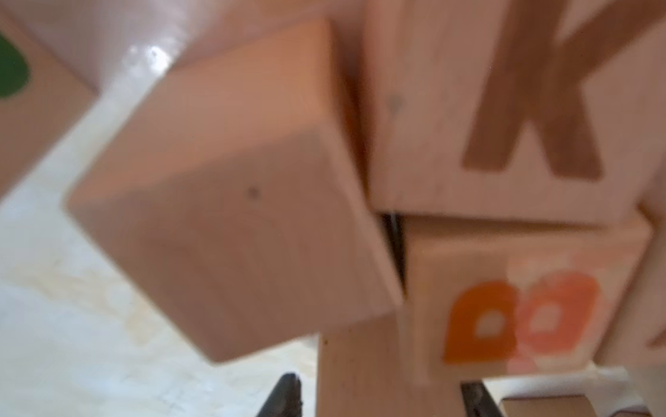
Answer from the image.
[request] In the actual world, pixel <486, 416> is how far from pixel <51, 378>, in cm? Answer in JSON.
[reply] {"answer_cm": 11}
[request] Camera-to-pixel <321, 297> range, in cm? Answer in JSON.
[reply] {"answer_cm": 5}
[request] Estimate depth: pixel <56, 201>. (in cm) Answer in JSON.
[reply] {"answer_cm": 8}
